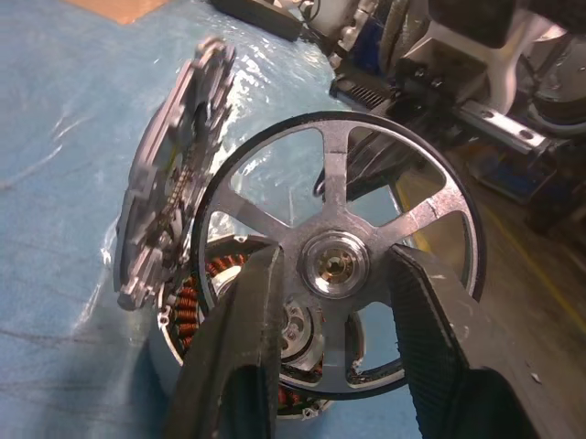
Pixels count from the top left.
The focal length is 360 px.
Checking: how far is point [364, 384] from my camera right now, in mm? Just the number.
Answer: 103
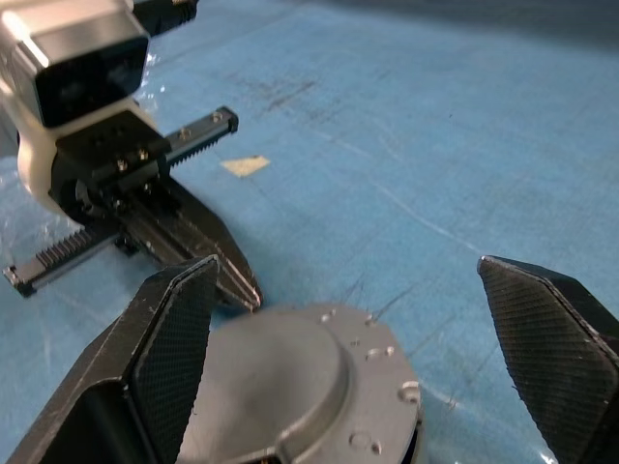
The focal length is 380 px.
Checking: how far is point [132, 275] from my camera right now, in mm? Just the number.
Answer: 212
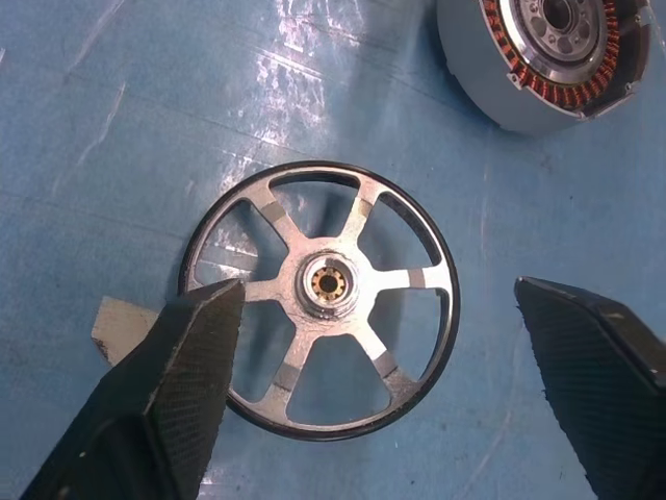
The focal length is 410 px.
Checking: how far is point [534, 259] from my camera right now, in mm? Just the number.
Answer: 187
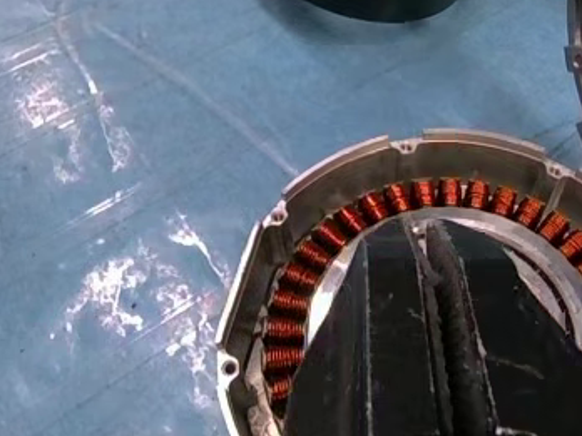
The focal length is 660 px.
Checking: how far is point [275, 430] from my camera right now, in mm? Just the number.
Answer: 134
